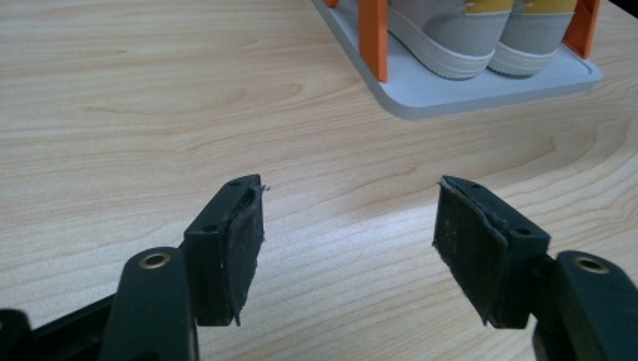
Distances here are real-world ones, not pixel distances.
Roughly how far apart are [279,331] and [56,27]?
270mm

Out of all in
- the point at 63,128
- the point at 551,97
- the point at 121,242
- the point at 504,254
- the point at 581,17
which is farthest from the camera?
the point at 581,17

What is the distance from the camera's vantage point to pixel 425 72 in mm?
271

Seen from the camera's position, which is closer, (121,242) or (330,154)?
(121,242)

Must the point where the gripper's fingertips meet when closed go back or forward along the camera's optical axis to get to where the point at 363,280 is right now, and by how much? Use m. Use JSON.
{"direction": "forward", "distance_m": 0.053}

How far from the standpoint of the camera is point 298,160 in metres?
0.206

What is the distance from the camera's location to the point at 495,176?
22.5cm

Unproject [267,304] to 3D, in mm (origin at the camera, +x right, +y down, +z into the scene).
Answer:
(-24, 58, 153)

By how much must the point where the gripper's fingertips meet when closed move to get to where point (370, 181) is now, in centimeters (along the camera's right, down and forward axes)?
(2.3, -0.7, 9.2)

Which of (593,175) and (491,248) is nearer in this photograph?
(491,248)

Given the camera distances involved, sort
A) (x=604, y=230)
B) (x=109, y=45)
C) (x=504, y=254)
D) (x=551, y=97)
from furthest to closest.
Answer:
(x=551, y=97), (x=109, y=45), (x=604, y=230), (x=504, y=254)

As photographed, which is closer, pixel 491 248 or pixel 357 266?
pixel 491 248

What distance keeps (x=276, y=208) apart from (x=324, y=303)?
5.7 centimetres

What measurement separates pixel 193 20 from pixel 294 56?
0.305 ft

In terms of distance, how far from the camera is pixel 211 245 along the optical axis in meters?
0.067

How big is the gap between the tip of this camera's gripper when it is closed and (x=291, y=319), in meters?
0.071

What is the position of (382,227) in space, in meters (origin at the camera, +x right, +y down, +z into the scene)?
(0.036, 0.027, 0.187)

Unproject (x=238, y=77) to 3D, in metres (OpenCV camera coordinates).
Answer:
(-0.060, -0.077, 0.242)

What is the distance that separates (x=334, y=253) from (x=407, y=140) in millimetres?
104

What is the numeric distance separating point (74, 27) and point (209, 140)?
5.99 inches

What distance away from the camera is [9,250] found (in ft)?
0.485

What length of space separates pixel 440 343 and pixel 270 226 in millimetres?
102

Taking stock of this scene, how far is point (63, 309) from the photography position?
0.138m

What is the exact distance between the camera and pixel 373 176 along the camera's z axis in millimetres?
208

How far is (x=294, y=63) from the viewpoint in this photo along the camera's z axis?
263mm

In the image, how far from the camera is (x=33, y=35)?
23.2 cm

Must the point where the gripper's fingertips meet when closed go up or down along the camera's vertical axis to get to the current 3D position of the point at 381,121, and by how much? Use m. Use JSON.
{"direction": "up", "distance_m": 0.051}
